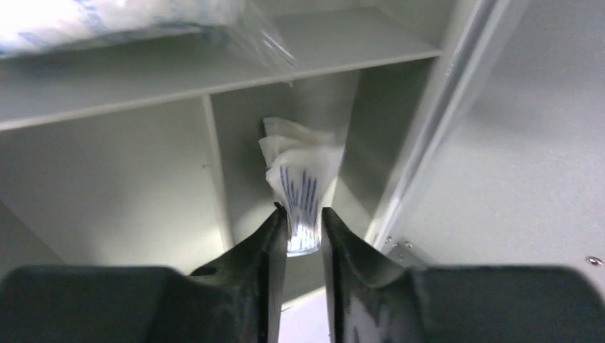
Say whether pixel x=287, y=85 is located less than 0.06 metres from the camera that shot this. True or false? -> false
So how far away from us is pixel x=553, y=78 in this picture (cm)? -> It's roughly 10.5 centimetres from the lens.
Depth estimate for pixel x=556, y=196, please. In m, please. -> Roughly 0.129 metres from the viewpoint.
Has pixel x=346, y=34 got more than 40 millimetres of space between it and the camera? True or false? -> true
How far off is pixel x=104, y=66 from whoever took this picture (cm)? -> 6.4 centimetres, roughly.
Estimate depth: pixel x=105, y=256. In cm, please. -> 13.4 centimetres, roughly.
